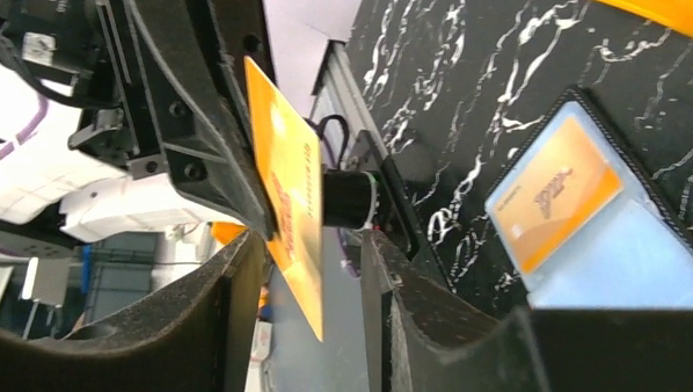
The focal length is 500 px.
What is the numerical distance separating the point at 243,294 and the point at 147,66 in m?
0.138

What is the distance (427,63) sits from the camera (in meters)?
0.479

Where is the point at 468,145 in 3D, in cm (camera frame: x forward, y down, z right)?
(40.1, -4.0, 9.7)

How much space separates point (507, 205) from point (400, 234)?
0.542ft

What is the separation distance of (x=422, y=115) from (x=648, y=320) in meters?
0.454

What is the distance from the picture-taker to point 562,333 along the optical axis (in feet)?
0.108

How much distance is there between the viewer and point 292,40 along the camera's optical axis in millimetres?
740

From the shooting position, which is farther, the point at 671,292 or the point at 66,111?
the point at 66,111

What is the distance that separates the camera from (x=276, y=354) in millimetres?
853

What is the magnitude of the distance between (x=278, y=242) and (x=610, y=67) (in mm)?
216

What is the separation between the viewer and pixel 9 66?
0.895 feet

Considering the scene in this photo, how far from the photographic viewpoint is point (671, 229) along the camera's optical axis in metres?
0.232

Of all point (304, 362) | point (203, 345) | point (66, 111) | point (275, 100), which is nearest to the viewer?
point (203, 345)

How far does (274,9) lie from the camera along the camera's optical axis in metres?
0.694

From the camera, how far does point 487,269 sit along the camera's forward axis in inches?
14.24

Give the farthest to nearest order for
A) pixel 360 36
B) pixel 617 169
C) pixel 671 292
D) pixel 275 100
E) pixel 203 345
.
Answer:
pixel 360 36 → pixel 617 169 → pixel 671 292 → pixel 275 100 → pixel 203 345

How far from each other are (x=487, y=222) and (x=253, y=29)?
0.231m

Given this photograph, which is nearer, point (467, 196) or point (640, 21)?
point (640, 21)

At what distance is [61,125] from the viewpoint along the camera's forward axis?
1.218 feet

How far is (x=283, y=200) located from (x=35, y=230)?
1.393 feet

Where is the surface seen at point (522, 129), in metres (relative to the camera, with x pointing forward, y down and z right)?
(0.345, -0.046, 0.120)

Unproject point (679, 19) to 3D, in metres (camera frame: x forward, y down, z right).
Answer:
(0.207, -0.073, 0.138)

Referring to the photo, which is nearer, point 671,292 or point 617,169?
point 671,292
